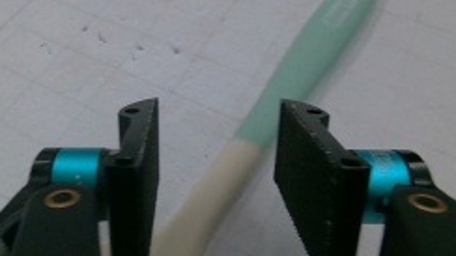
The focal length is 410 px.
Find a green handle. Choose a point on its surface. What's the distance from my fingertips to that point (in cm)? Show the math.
Where the fingertips would meet: pixel (216, 136), depth ≈ 11.2 cm
Green handle: pixel (331, 27), depth ≈ 15.8 cm
Forward = object depth - fingertip depth = 15.8 - 11.2 = 4.6 cm
Right of the fingertips ≈ 4.9 cm
Down from the fingertips ≈ -4.0 cm
Distance = sqrt(forward^2 + right^2 + down^2) = sqrt(4.6^2 + 4.9^2 + (-4.0)^2) = 7.8 cm
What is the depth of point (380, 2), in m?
0.171
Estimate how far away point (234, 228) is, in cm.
11.8
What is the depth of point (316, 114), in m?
0.092
